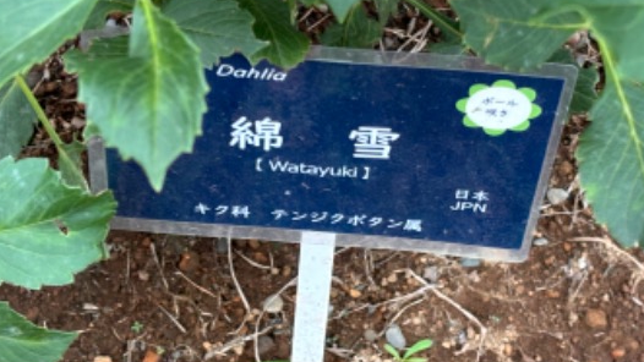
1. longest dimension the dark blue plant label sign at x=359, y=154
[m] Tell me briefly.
Approximately 0.152 m.
